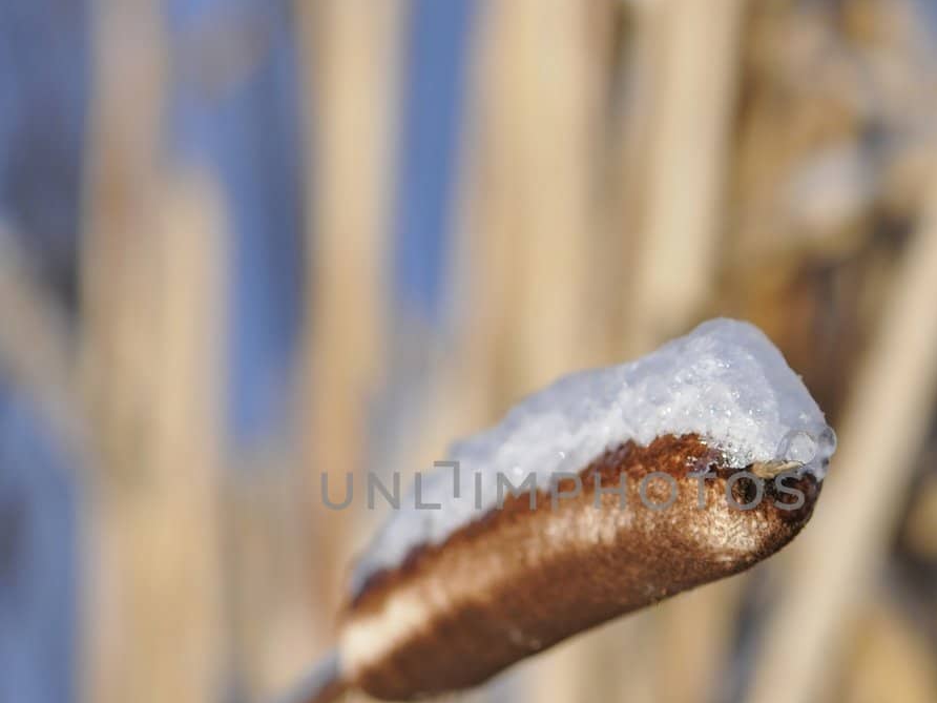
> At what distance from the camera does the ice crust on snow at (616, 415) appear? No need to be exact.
Roughly 38 cm.
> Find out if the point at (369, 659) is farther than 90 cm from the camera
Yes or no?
No.
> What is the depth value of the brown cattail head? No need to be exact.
Roughly 38 cm.
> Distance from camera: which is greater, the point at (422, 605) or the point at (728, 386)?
The point at (422, 605).
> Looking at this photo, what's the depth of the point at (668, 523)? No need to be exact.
Roughly 35 cm.
